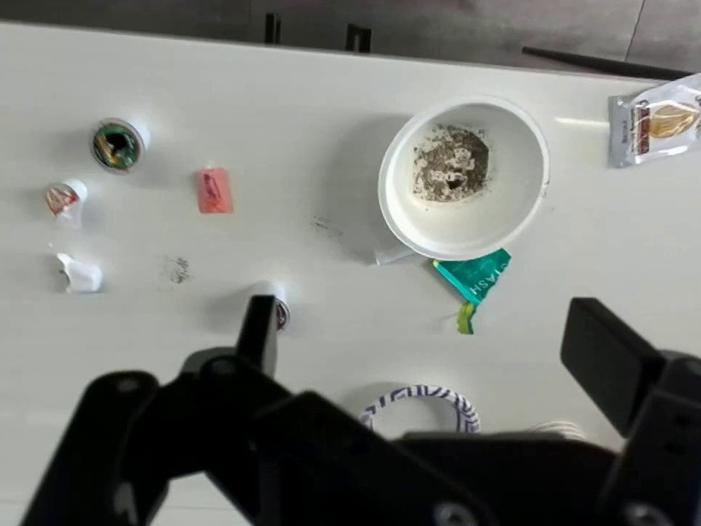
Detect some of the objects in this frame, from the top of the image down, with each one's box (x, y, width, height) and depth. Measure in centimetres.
1. white bowl: [378, 96, 171, 164]; 52.9 cm
2. small open can: [91, 118, 59, 57]; 46.9 cm
3. pink packet: [196, 168, 38, 45]; 52.5 cm
4. green tea packet: [432, 249, 79, 85]; 57.5 cm
5. purple patterned tape roll: [359, 384, 121, 48]; 62.6 cm

